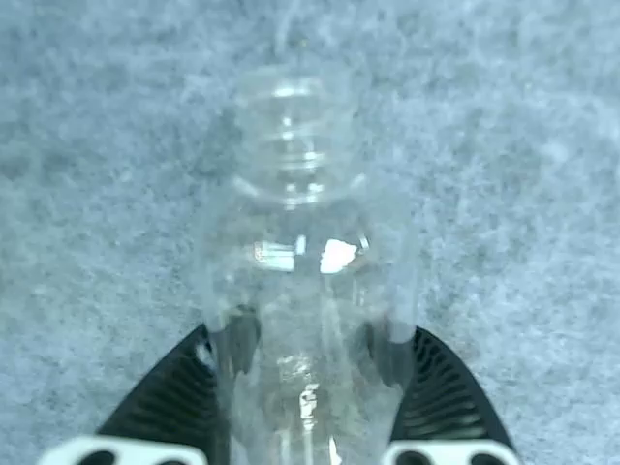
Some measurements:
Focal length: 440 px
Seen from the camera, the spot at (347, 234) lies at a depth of 3.8 inches.
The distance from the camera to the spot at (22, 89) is 3.6 inches.
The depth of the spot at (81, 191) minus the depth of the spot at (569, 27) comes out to 0.8 inches.
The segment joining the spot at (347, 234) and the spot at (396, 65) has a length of 1.4 inches.
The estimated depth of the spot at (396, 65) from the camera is 3.4 inches.
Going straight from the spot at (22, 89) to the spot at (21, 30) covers 0.5 inches.
